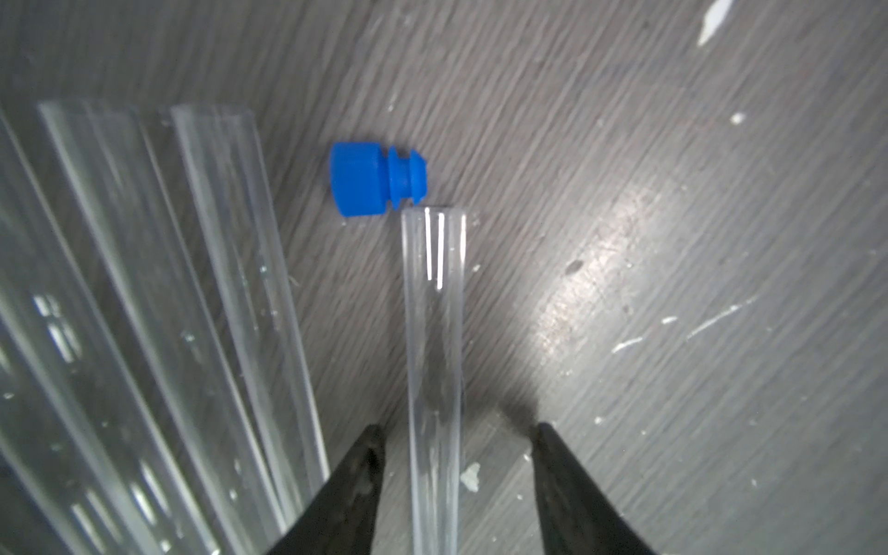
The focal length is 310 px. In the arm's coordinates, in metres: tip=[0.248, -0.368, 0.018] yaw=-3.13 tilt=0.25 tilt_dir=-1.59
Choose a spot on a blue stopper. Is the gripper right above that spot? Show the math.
Blue stopper: pixel (371, 178)
Where the gripper would land: (447, 437)
Error right in the image: about -0.017 m
Error up in the image: about 0.074 m
Image right, in the arm's axes = (cos(yaw), sin(yaw)) = (cos(-3.13), sin(-3.13)) = (-1.000, -0.012)
Image up, in the arm's axes = (-sin(yaw), cos(yaw)) = (0.012, -1.000)
Move = error right * image right + error up * image up = -0.017 * (-1.000, -0.012) + 0.074 * (0.012, -1.000) = (0.018, -0.074) m
Target = tip + move = (0.248, -0.368) + (0.018, -0.074) = (0.266, -0.442) m
Length of the move = sqrt(0.018^2 + (-0.074)^2) = 0.076 m
Lined up (within 0.02 m)? 0.076 >= 0.02, so no
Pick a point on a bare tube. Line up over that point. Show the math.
Bare tube: pixel (109, 164)
Where the gripper would land: (447, 437)
Error right in the image: about -0.086 m
Error up in the image: about 0.078 m
Image right, in the arm's axes = (cos(yaw), sin(yaw)) = (cos(-3.13), sin(-3.13)) = (-1.000, -0.012)
Image up, in the arm's axes = (-sin(yaw), cos(yaw)) = (0.012, -1.000)
Move = error right * image right + error up * image up = -0.086 * (-1.000, -0.012) + 0.078 * (0.012, -1.000) = (0.087, -0.077) m
Target = tip + move = (0.248, -0.368) + (0.087, -0.077) = (0.335, -0.445) m
Length of the move = sqrt(0.087^2 + (-0.077)^2) = 0.116 m
Lined up already (within 0.02 m)? 0.116 >= 0.02, so no
